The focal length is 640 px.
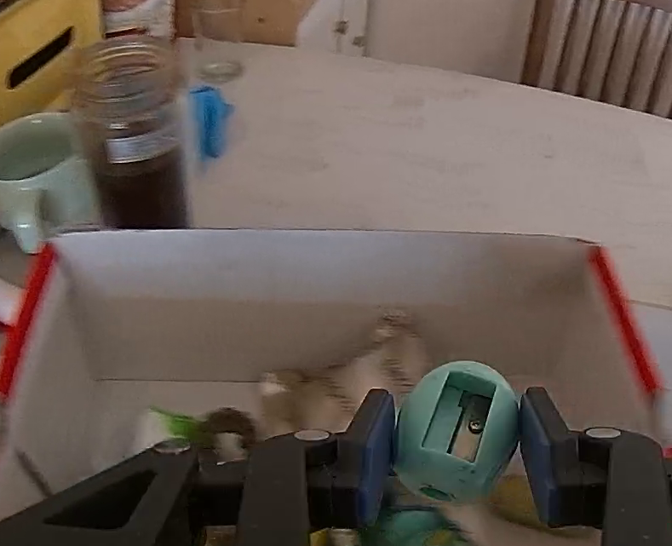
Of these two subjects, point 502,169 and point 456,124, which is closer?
point 502,169

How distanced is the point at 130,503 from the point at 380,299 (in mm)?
242

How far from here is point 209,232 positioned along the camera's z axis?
29.4 centimetres

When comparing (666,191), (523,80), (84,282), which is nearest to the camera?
(84,282)

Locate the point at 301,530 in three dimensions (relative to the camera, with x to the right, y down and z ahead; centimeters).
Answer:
(-0.5, 3.3, 7.7)

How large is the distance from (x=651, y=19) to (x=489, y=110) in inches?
28.92

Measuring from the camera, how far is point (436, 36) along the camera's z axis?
1250 mm

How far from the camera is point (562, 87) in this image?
118.6 centimetres

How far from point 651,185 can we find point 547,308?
280mm

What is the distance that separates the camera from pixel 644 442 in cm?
9.2

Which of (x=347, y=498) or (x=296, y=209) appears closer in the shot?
(x=347, y=498)

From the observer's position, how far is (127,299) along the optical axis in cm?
31.6

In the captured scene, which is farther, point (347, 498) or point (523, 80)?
point (523, 80)

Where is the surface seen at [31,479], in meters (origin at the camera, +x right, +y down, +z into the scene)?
(-0.134, 0.087, 0.242)

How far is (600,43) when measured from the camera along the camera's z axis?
44.12 inches

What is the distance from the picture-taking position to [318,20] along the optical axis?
801 mm

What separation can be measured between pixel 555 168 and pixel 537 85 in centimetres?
72.5

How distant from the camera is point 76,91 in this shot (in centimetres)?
27.3

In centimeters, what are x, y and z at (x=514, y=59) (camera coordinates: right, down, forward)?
(36.5, -45.0, 124.6)

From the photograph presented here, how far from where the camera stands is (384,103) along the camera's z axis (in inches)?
23.44

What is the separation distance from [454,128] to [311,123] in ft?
0.434

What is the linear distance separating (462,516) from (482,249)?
0.130 metres

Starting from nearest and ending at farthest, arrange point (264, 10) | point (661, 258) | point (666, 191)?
point (661, 258), point (666, 191), point (264, 10)
